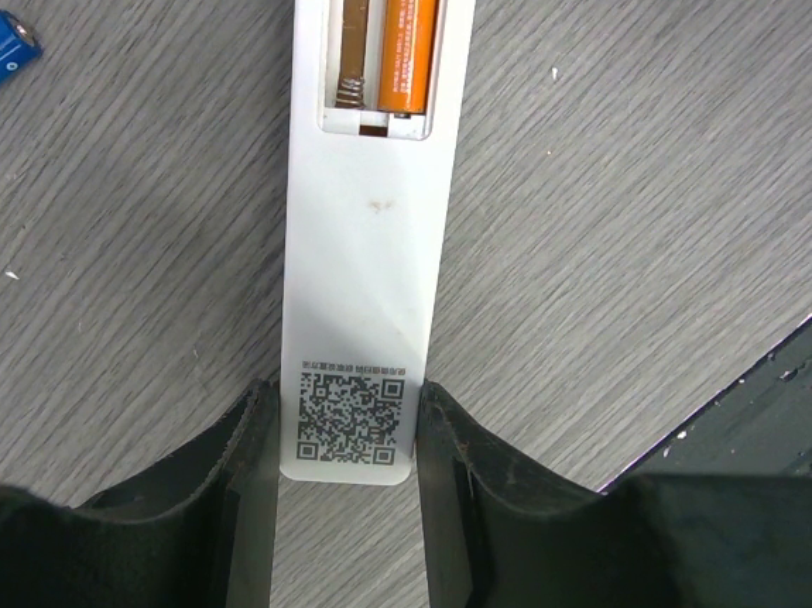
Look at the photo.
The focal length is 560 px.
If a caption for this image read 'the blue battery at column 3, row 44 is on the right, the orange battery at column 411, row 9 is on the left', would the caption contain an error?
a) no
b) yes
b
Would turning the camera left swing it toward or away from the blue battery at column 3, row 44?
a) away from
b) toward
b
